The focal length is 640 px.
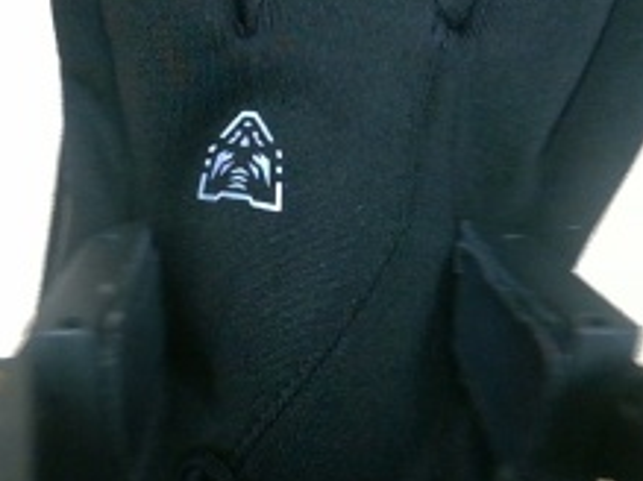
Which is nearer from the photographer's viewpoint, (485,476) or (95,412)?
(95,412)

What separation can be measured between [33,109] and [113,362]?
0.06 m

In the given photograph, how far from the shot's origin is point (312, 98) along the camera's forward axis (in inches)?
3.52

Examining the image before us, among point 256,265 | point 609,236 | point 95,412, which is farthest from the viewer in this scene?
point 609,236

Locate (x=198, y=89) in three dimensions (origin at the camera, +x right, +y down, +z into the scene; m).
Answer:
(-0.018, -0.021, 0.090)

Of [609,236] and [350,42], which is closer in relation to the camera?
[350,42]

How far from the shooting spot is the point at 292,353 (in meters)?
0.09

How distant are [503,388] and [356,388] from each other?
21 mm

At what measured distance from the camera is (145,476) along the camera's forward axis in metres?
0.10

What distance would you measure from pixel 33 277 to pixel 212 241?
3.8 cm

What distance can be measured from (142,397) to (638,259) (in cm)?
9.0

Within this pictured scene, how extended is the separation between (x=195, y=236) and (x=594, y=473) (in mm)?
59

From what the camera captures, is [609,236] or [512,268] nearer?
[512,268]

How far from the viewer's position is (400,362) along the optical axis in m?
0.09

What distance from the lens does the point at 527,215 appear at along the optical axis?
0.10 metres

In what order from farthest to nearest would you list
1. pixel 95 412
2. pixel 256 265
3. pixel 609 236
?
pixel 609 236 > pixel 256 265 > pixel 95 412

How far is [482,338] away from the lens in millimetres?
85

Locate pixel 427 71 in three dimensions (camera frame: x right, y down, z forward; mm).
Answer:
(14, -23, 90)

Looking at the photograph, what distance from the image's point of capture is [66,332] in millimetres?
68

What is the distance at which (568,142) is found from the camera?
0.10m

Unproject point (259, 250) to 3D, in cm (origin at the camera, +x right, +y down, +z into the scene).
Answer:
(-0.9, 0.2, 9.0)

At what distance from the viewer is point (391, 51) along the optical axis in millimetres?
89
